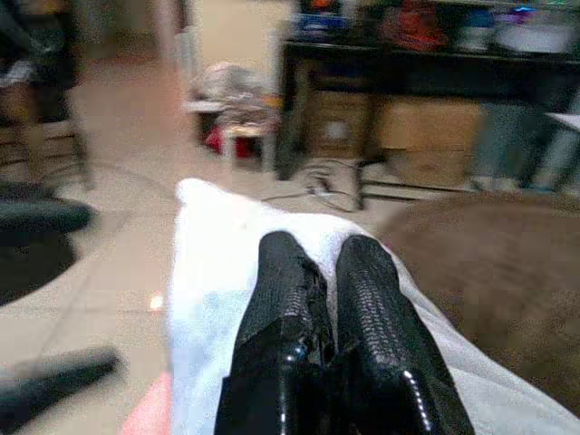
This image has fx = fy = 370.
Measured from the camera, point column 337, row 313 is 7.4 centimeters away.
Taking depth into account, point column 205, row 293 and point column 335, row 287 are 4.7 centimeters apart.
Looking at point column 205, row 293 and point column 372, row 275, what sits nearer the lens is point column 372, row 275.
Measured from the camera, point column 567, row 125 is 82.1 centimeters away.
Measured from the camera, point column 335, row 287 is 8.1 centimeters away.
